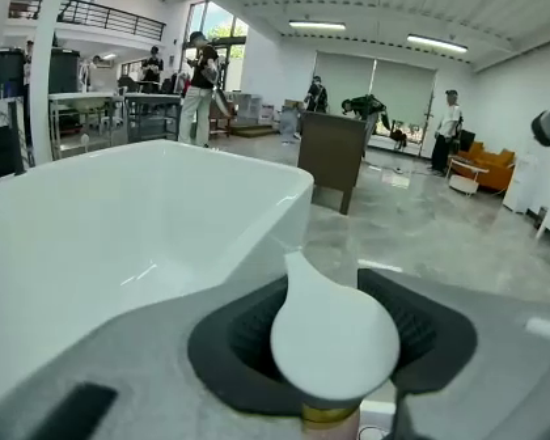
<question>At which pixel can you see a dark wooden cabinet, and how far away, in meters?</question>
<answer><333, 157>, 1.36 meters</answer>
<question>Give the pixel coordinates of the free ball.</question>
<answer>not found</answer>
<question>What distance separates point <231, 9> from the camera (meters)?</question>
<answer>2.70</answer>
